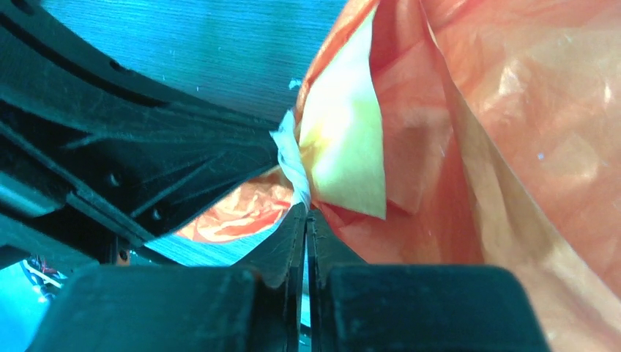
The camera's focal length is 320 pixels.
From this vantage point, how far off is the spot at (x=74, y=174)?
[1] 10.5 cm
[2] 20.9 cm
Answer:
1
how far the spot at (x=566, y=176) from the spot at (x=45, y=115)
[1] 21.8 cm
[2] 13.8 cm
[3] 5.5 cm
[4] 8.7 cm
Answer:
1
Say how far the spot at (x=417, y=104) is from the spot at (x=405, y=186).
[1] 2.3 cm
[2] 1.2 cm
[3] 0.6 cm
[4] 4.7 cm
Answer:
4
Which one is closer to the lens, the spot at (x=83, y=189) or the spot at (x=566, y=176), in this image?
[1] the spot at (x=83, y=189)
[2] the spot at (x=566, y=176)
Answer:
1
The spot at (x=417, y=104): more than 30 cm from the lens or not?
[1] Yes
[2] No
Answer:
2
